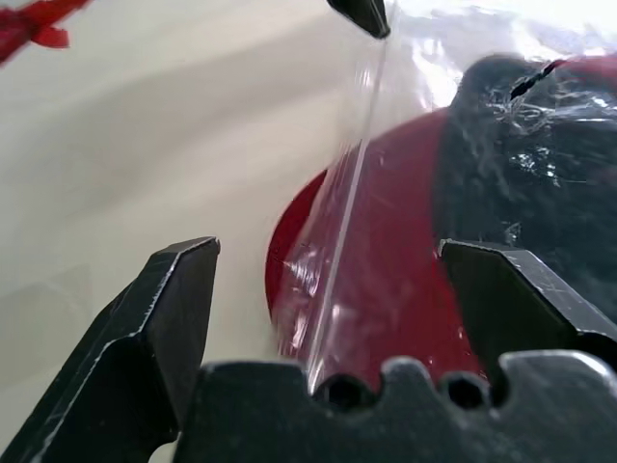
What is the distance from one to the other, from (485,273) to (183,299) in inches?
2.50

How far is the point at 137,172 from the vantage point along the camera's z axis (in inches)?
9.66

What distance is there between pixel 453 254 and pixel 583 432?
0.189 feet

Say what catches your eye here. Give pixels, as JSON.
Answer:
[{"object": "red brim", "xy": [385, 290]}, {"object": "bag", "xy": [347, 194]}]

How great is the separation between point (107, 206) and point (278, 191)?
107 millimetres

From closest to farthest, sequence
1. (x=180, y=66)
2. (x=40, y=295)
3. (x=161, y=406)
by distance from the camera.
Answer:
(x=161, y=406) → (x=40, y=295) → (x=180, y=66)

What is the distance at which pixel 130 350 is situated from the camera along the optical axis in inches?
2.30

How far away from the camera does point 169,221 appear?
0.219 meters

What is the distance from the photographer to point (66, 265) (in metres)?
0.213

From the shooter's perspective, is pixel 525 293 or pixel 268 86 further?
pixel 268 86

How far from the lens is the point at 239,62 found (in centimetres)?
29.5

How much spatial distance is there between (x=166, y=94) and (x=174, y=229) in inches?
5.03

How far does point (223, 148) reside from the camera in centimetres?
24.6

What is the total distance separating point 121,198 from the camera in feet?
0.771

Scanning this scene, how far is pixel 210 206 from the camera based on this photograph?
0.220 m

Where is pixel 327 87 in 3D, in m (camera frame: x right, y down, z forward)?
(0.017, -0.100, 0.263)

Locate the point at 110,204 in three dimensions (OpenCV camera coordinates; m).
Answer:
(-0.119, -0.016, 0.233)

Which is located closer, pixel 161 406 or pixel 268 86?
pixel 161 406
